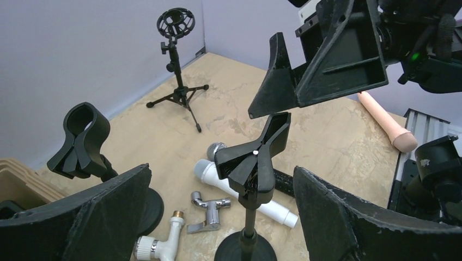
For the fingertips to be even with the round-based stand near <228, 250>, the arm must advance four centimetres.
